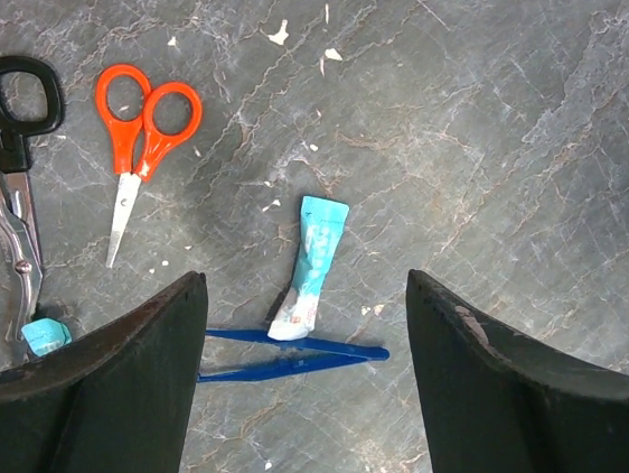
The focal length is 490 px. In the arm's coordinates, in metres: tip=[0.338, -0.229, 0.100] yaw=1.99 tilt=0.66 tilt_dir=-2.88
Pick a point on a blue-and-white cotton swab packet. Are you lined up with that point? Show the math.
Blue-and-white cotton swab packet: pixel (325, 213)
Going straight down, the gripper lands at: (284, 217)
Gap right in the image ≈ 0.020 m
Gap up in the image ≈ 0.002 m
Image right, in the arm's axes = (cos(yaw), sin(yaw)) = (cos(1.99), sin(1.99)) = (-0.407, 0.913)
Image up, in the arm's axes = (-sin(yaw), cos(yaw)) = (-0.913, -0.407)
Move = gap right × image right + gap up × image up = 0.020 × (-0.407, 0.913) + 0.002 × (-0.913, -0.407) = (-0.010, 0.017) m
Target = tip + move = (0.338, -0.229) + (-0.010, 0.017) = (0.328, -0.212) m
Distance to move = √((-0.010)² + 0.017²) = 0.01972 m
Lined up (within 0.02 m)? 0.01972 < 0.02, so yes
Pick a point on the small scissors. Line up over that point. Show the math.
Small scissors: pixel (127, 129)
Going straight down, the gripper lands at: (284, 217)
Gap right in the image ≈ -0.068 m
Gap up in the image ≈ 0.044 m
Image right, in the arm's axes = (cos(yaw), sin(yaw)) = (cos(1.99), sin(1.99)) = (-0.407, 0.913)
Image up, in the arm's axes = (-sin(yaw), cos(yaw)) = (-0.913, -0.407)
Move = gap right × image right + gap up × image up = -0.068 × (-0.407, 0.913) + 0.044 × (-0.913, -0.407) = (-0.012, -0.080) m
Target = tip + move = (0.338, -0.229) + (-0.012, -0.080) = (0.326, -0.309) m
Distance to move = √((-0.012)² + (-0.080)²) = 0.081 m
Lined up to begin with (within 0.02 m)? 0.081 ≥ 0.02, so no
